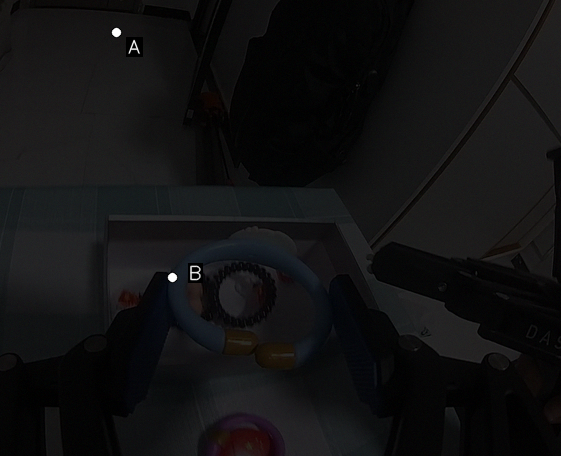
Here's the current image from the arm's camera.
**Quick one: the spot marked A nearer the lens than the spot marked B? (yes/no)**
no

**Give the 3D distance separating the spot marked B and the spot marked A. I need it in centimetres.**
about 198.2 cm

